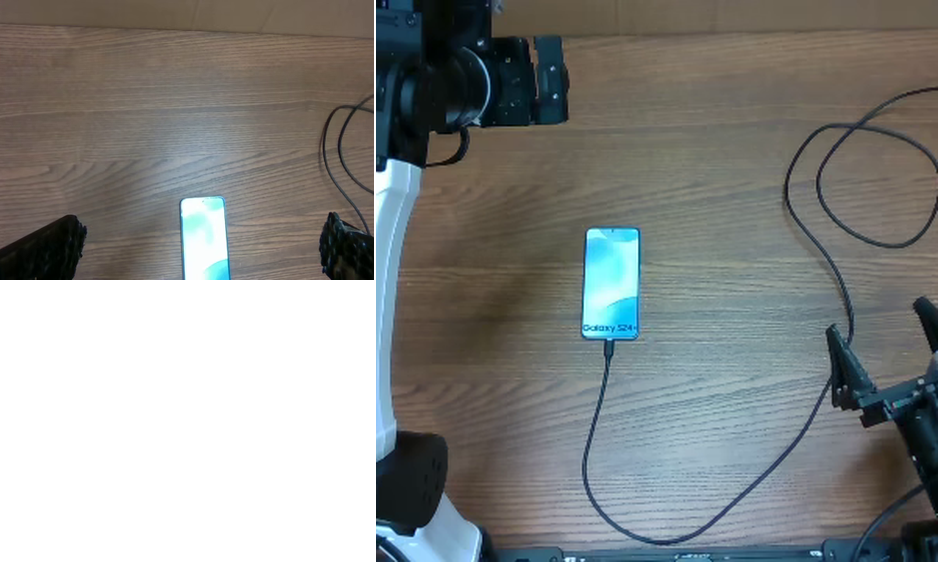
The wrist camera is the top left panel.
(1) Distance, the surface at (266, 267) to the phone @ (205, 241)?
Solution: 12.0 cm
(2) Along the viewing direction, how far away is the phone @ (205, 241)?
Solution: 41.8 cm
(3) Straight-line distance, the surface at (213, 59) to the surface at (103, 69)?
Solution: 20.9 cm
